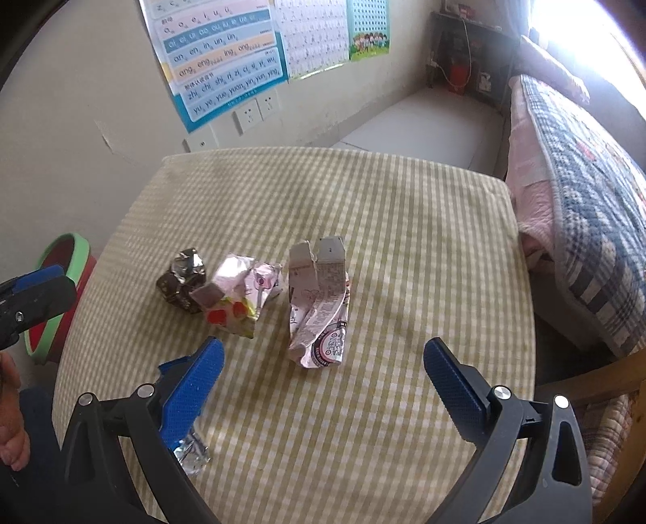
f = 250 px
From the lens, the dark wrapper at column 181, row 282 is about 17.8 cm away.
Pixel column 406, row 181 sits 25.9 cm from the camera.
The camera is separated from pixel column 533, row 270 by 20.3 cm.
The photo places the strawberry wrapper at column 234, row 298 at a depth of 16.8 cm.
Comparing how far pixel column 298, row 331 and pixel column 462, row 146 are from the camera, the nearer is pixel column 298, row 331.
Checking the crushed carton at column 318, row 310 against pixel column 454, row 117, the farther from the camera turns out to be pixel column 454, row 117.
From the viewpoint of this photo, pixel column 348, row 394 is 16.1 cm away.
